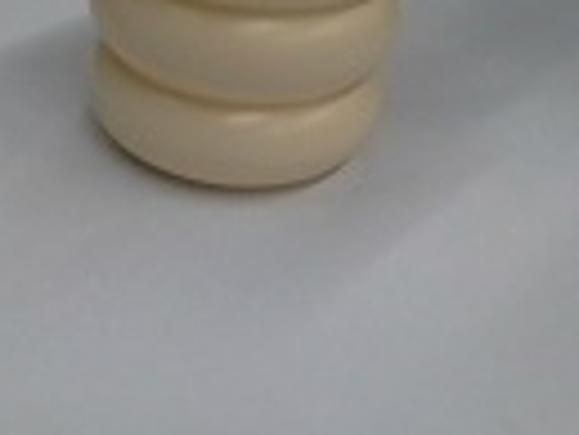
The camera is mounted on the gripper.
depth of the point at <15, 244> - 11.4 inches.
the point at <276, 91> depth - 11.8 inches.
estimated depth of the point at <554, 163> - 14.5 inches.
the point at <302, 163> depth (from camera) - 12.6 inches.
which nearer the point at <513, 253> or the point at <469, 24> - The point at <513, 253>.
